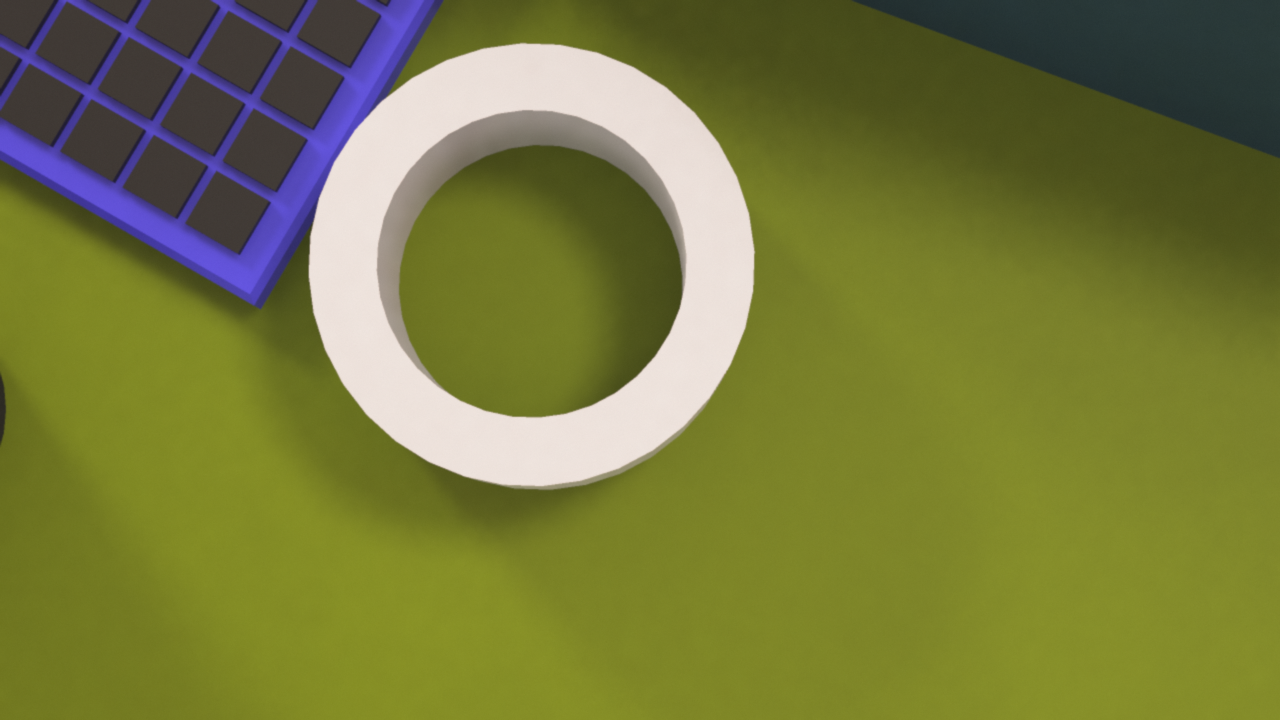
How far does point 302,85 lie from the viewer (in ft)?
1.825

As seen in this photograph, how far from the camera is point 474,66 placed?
0.525 m

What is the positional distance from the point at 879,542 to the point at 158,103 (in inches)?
8.73

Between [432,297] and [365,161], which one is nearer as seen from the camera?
[365,161]

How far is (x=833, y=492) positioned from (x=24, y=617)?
0.216m

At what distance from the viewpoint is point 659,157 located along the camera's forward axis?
20.60 inches

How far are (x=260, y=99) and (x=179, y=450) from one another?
0.313ft

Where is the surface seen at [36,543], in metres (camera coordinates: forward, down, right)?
(0.564, 0.049, -0.160)

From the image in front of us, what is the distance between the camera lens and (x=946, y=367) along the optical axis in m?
0.567

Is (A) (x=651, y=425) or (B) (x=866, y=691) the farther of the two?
(B) (x=866, y=691)

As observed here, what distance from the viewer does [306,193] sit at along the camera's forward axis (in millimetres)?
557

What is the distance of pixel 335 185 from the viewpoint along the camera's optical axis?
1.715 ft

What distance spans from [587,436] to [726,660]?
0.271 ft

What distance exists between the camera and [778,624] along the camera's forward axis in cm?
56.2

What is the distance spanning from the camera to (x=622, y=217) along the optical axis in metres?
0.570

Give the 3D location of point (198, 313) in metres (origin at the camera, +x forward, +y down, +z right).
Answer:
(0.568, -0.012, -0.118)

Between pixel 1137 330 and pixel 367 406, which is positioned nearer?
pixel 367 406

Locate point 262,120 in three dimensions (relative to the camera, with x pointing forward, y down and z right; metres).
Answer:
(0.555, -0.063, -0.099)

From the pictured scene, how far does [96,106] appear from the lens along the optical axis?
0.556 m

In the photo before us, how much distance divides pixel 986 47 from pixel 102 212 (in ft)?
0.783

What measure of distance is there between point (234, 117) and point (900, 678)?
0.228 metres
